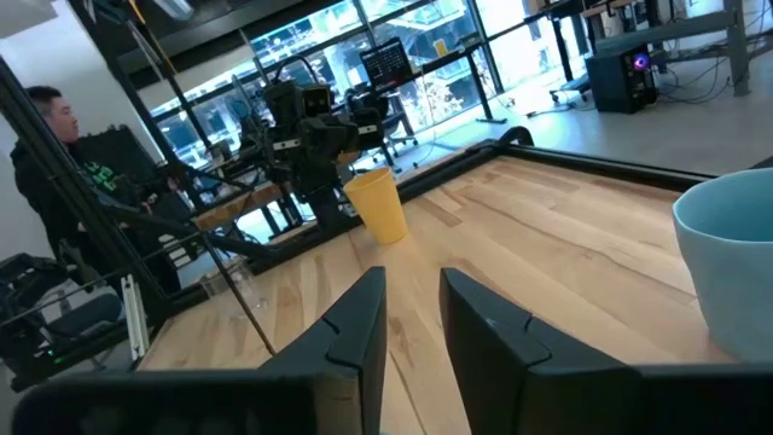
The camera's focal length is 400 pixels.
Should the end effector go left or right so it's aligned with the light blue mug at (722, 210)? The answer is right.
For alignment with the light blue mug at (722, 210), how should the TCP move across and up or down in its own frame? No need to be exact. It's 21 cm to the right and 3 cm down.
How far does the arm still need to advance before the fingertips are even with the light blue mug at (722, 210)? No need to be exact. That'd be 15 cm.
